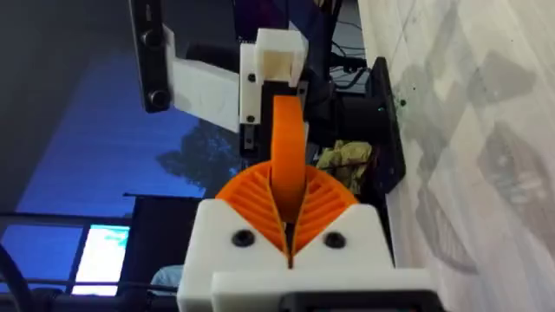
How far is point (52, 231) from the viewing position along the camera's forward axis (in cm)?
211.6

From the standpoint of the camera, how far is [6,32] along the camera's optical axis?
2.391 metres

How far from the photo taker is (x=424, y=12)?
35.9 centimetres

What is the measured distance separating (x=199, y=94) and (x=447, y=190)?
0.257 metres

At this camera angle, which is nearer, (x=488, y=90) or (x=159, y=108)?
(x=488, y=90)

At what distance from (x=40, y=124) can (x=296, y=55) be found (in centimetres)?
267.2

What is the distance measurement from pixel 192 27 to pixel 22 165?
1.633 metres

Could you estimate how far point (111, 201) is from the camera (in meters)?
2.196

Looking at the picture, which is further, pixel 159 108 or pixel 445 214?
pixel 159 108

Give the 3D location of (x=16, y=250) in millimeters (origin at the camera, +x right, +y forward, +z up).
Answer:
(-1733, 2070, -652)

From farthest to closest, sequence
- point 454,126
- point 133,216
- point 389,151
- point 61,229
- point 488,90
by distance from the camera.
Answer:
point 61,229, point 133,216, point 389,151, point 454,126, point 488,90

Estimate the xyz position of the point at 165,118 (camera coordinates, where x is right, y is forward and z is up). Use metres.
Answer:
(-0.871, 2.379, 0.249)

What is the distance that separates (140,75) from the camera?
329 millimetres

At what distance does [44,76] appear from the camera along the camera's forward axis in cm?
234.1

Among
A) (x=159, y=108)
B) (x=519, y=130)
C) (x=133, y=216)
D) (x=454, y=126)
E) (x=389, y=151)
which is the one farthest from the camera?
(x=133, y=216)

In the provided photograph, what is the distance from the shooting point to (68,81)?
235.4 centimetres

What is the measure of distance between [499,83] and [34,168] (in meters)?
2.711

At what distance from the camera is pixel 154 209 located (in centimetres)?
178.7

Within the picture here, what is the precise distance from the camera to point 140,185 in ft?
7.359

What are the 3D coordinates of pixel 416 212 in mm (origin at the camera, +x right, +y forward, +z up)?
(148, 346, -67)

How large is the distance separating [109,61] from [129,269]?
162.1 cm

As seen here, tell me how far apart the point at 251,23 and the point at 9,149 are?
1896mm

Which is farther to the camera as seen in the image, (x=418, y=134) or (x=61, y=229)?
(x=61, y=229)
